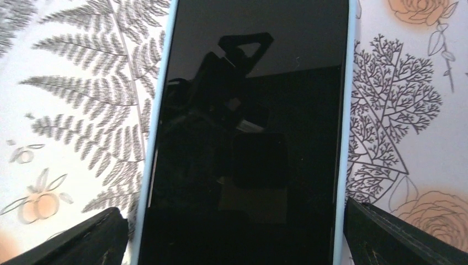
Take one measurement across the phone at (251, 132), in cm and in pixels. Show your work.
Actual span ≈ 8.4 cm
Edges: (151, 127), (348, 138)
Span in the image = √((348 − 151)² + (138 − 127)²) = 197 px
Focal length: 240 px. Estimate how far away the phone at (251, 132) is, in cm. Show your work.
Distance = focal length × actual span ÷ span in the image = 240 × 8.4 ÷ 197 = 10.2 cm
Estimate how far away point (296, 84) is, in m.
0.10
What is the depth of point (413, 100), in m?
0.10
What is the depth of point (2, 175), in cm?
10.5
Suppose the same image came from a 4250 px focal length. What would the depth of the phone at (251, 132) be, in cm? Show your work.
Distance = focal length × actual span ÷ span in the image = 4250 × 8.4 ÷ 197 = 181.2 cm
